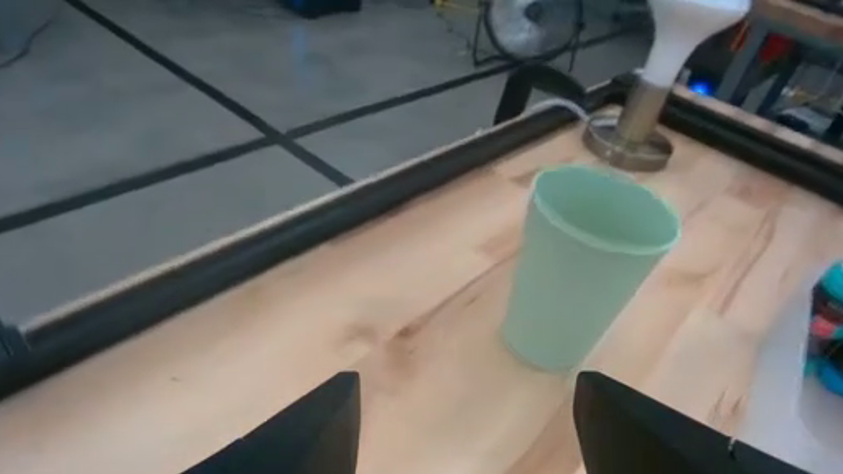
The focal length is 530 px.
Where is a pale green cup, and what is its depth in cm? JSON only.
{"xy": [598, 247], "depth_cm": 25.6}
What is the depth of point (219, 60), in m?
2.696
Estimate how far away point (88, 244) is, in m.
1.571
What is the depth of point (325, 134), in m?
2.330
